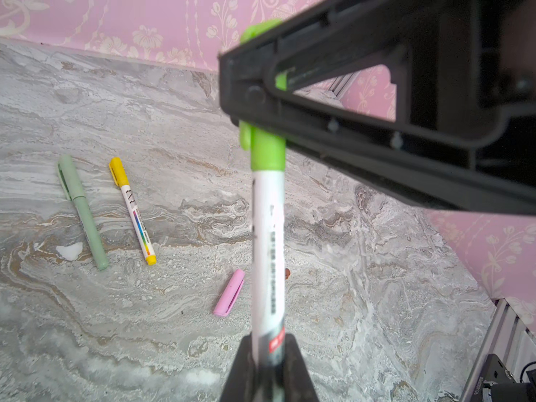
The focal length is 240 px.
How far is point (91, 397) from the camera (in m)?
0.203
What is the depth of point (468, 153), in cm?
5.3
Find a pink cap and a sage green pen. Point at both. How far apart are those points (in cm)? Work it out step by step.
Pink cap: at (230, 293), depth: about 28.9 cm
Sage green pen: at (68, 176), depth: about 27.4 cm
Gap across the image: about 22.0 cm
Depth gap = 28.9 - 27.4 = 1.5 cm
Straight-line distance = sqrt(gap across the image^2 + depth gap^2) = sqrt(22.0^2 + 1.5^2) = 22.1 cm
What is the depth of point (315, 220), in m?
0.440
